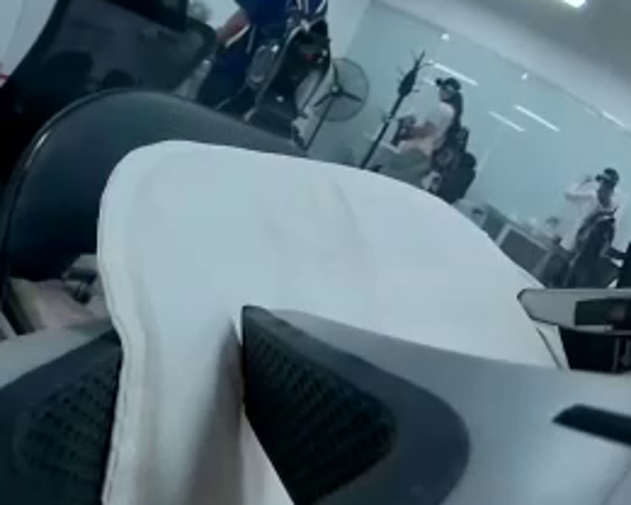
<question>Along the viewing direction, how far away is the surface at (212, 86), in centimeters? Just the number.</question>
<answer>137.9</answer>
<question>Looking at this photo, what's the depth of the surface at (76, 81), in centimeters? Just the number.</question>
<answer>76.7</answer>
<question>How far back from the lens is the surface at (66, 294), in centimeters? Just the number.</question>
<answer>98.6</answer>
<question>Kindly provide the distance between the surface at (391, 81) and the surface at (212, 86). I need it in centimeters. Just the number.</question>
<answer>355.8</answer>
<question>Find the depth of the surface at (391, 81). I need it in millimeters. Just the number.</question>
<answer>4347</answer>
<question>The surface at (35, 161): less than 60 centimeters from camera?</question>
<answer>Yes.</answer>
